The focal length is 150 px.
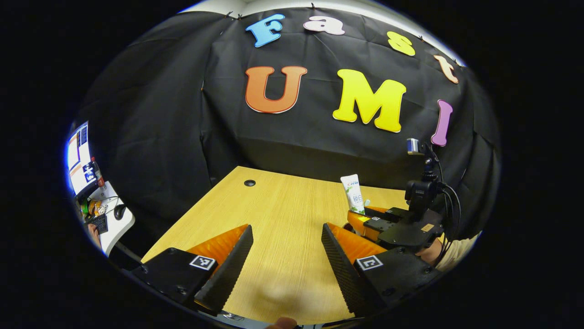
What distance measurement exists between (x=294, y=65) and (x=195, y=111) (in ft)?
1.734

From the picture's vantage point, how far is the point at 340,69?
0.470 metres

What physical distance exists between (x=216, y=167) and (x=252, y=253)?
0.598 meters

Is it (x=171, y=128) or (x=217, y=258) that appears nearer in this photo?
(x=217, y=258)

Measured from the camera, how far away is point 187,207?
0.685m

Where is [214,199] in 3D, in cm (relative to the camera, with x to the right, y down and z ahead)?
(-27.7, 12.9, 47.0)

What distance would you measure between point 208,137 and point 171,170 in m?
0.275

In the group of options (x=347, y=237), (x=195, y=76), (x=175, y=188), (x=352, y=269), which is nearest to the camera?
(x=352, y=269)

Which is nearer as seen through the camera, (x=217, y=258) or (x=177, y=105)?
(x=217, y=258)

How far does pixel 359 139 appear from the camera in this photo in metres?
0.583

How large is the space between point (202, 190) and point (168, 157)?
1.054 ft

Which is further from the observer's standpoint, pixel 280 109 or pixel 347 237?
pixel 280 109

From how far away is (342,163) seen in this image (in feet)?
2.106

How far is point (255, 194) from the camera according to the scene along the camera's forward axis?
0.539 meters

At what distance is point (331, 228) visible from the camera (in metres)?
0.131

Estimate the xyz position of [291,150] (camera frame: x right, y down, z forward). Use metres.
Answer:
(0.003, -0.095, 0.655)

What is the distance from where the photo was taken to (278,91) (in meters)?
0.559

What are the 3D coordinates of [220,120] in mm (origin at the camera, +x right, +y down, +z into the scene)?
(-343, -266, 617)

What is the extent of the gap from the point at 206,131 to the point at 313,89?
0.561 m

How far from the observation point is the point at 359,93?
0.501 meters

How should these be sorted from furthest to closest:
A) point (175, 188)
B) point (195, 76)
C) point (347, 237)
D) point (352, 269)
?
point (175, 188) > point (195, 76) > point (347, 237) > point (352, 269)

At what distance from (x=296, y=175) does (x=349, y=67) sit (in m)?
0.638

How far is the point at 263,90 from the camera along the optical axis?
1.844 ft
